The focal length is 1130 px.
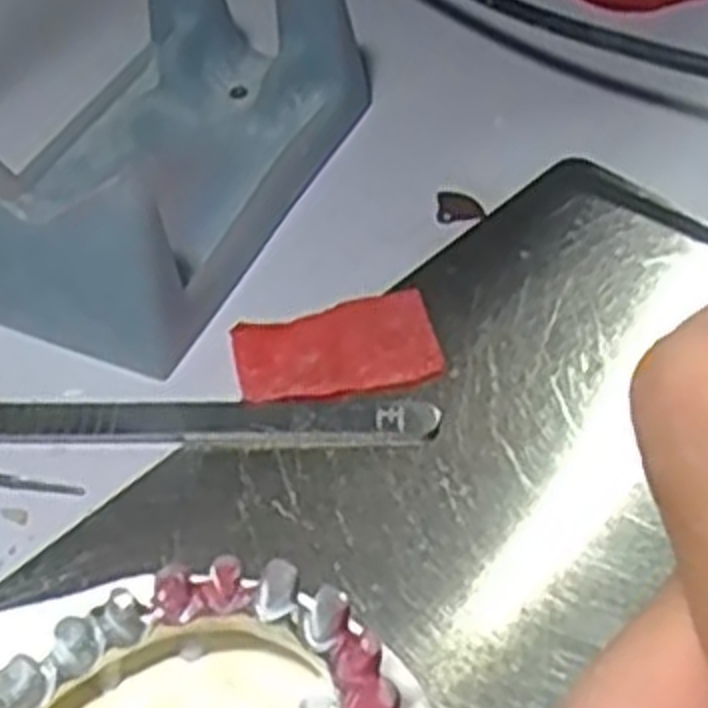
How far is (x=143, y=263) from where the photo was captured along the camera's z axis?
227 mm

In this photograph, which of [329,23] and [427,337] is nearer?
[427,337]

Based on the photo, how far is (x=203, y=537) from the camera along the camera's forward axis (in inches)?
8.44

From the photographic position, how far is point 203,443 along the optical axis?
229 millimetres

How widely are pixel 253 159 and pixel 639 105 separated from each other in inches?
4.17

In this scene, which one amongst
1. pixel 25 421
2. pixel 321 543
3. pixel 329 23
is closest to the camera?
pixel 321 543

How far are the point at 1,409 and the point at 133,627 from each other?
10.8cm

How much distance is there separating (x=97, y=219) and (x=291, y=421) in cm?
5.5

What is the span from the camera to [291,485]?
22.2 centimetres

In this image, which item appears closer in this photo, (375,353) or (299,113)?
(375,353)

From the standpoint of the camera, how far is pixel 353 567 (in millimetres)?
209

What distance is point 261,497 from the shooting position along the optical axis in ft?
0.72

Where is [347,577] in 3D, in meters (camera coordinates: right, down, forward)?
(-0.001, 0.041, 0.208)

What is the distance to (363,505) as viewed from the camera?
21.8 centimetres

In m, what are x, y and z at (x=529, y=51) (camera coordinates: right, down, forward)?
(0.049, -0.085, 0.321)

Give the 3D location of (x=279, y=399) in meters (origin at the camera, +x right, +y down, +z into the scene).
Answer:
(-0.016, 0.009, 0.235)

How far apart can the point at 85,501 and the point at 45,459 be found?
13 millimetres

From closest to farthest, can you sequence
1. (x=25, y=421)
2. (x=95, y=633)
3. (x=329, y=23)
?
(x=95, y=633) < (x=25, y=421) < (x=329, y=23)

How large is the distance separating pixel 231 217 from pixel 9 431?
72 mm

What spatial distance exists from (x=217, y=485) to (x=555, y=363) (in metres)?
0.08

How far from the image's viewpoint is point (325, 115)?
0.941ft

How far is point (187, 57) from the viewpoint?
296 millimetres

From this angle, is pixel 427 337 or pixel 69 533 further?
pixel 427 337
